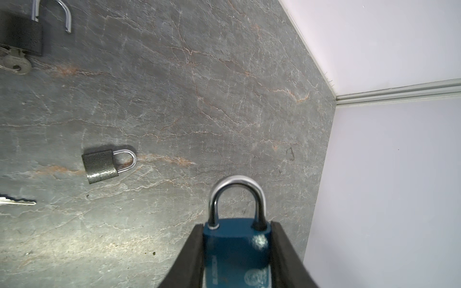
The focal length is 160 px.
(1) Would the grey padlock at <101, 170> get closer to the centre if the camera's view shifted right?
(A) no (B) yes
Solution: (A) no
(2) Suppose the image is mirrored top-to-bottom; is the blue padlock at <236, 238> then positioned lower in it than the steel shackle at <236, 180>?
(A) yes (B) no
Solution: (B) no
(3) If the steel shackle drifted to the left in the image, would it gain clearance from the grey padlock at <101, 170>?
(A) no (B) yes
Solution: (A) no
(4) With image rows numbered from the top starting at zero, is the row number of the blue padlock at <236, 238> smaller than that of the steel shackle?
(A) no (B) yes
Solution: (A) no
